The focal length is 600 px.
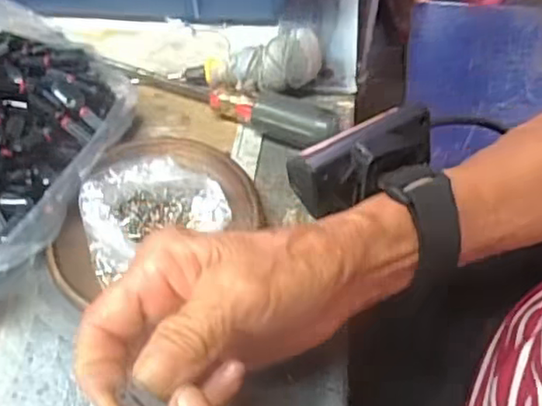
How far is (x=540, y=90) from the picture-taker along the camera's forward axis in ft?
3.525

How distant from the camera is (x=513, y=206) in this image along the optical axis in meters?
0.288

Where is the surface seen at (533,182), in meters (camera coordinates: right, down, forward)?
(0.121, -0.007, 0.289)

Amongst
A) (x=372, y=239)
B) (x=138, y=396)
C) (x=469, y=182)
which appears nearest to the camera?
(x=138, y=396)

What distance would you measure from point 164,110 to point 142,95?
21 millimetres

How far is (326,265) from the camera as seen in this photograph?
0.765 ft

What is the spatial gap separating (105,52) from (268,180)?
0.155 m

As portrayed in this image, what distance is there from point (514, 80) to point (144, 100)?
0.868 meters

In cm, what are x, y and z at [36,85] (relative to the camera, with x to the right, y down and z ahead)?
(-13.8, -6.7, 36.4)

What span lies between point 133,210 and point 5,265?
2.83 inches

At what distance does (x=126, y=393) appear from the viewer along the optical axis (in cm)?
20.7

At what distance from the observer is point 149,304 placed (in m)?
0.223

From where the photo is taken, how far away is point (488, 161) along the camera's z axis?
0.287 metres

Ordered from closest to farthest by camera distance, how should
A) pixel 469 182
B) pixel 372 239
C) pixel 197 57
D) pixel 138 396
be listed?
pixel 138 396 → pixel 372 239 → pixel 469 182 → pixel 197 57

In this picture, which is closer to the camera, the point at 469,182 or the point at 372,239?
the point at 372,239

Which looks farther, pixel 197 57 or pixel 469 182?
pixel 197 57

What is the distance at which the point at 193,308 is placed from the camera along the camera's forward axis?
216 mm

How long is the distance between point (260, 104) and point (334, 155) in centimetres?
9.0

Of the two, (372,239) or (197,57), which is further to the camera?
(197,57)

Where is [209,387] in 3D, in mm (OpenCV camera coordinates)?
(-24, 73, 226)

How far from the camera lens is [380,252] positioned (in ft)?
0.843

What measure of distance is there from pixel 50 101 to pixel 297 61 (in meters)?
0.146

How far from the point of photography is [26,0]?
41.9 cm
